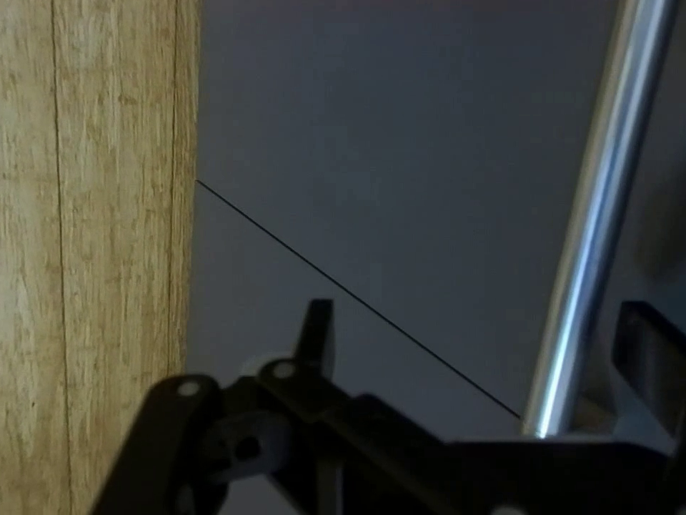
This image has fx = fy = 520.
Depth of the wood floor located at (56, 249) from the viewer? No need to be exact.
71 centimetres from the camera.

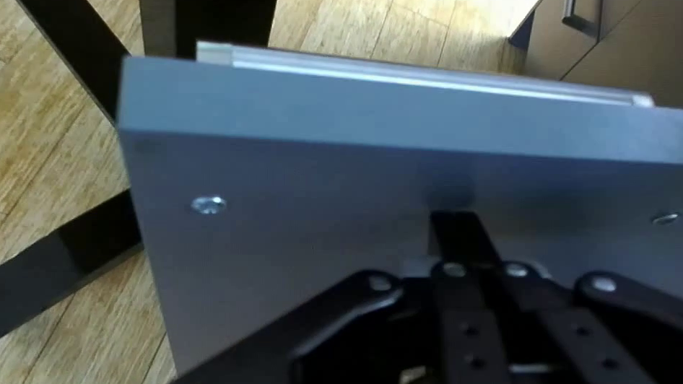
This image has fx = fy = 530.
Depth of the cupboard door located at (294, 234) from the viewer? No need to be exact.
16 centimetres from the camera.

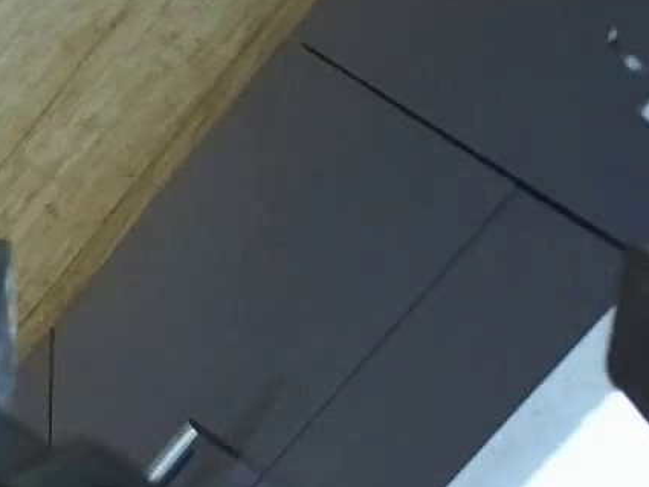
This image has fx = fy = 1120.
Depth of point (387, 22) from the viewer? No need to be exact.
93 centimetres from the camera.

